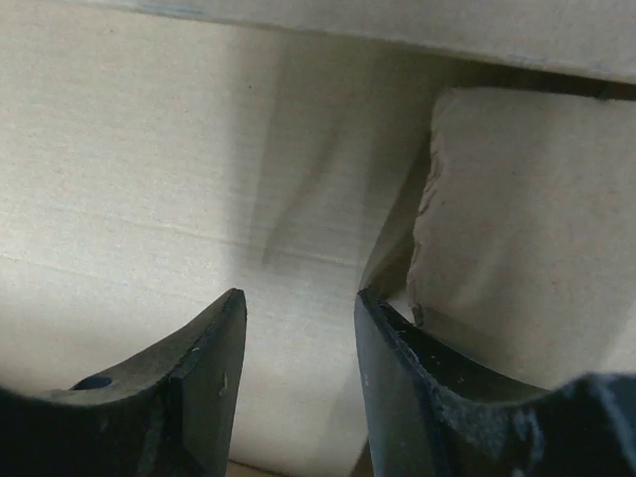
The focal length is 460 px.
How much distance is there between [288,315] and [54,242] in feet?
0.31

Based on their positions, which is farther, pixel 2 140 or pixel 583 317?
pixel 2 140

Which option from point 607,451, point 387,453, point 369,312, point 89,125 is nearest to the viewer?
point 607,451

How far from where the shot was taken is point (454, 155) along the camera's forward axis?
0.12 m

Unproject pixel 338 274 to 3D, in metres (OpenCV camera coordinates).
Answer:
(0.006, 0.012, 0.150)

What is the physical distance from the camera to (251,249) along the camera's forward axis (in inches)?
6.03

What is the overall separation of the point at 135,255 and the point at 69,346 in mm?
65

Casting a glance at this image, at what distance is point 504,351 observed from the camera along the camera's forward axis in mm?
133

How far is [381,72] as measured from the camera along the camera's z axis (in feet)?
0.40

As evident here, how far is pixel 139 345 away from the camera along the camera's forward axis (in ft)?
0.61

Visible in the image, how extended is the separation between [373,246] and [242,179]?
0.05 m

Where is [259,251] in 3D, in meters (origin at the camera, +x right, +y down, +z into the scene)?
(-0.020, 0.004, 0.153)

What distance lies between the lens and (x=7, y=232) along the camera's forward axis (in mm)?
175

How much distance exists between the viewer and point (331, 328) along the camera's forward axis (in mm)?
159

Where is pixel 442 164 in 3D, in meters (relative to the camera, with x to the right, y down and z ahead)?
(0.032, -0.019, 0.119)

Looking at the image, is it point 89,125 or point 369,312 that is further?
point 89,125

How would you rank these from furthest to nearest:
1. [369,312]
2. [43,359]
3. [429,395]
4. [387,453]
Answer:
[43,359] > [369,312] > [387,453] > [429,395]

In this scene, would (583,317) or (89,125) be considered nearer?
(583,317)

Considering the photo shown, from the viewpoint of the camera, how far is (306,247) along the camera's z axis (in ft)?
0.49

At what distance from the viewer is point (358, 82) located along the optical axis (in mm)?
123

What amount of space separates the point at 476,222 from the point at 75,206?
0.445 feet

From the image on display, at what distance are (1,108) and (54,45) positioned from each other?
0.112 ft

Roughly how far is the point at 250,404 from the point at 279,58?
5.19 inches
